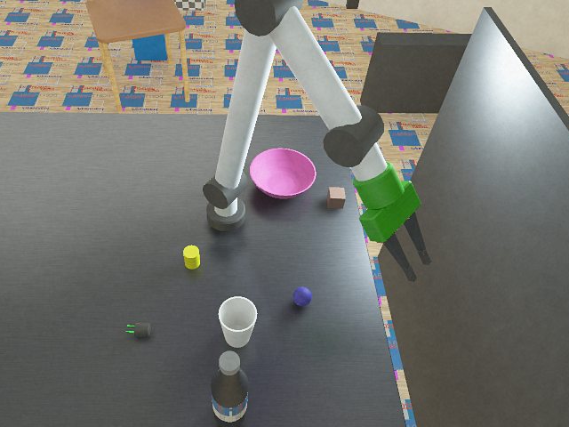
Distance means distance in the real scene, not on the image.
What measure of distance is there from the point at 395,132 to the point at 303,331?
6.060 ft

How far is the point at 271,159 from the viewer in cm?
123.0

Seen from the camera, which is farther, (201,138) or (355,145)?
(201,138)

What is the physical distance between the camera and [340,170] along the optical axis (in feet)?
4.157

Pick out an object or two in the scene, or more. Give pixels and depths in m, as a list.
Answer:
- cylinder [191,257]: 0.995 m
- bowl [283,173]: 1.236 m
- ball [302,296]: 0.967 m
- bottle [229,391]: 0.706 m

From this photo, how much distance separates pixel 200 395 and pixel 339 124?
0.545m

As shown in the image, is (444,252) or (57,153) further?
(444,252)

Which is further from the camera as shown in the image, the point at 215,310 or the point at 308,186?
the point at 308,186

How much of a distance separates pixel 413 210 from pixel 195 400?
1.713 feet

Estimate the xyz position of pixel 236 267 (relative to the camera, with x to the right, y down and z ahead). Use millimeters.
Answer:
(-109, 120, 1041)

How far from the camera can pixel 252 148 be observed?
1.295 metres

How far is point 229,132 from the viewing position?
0.874m

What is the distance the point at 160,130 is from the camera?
4.302 feet

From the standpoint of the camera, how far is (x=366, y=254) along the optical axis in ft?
3.597

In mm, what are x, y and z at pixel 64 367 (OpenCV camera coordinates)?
(-419, 294, 861)

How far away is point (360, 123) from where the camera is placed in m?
0.742

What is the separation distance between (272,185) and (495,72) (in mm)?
592

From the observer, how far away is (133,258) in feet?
3.383
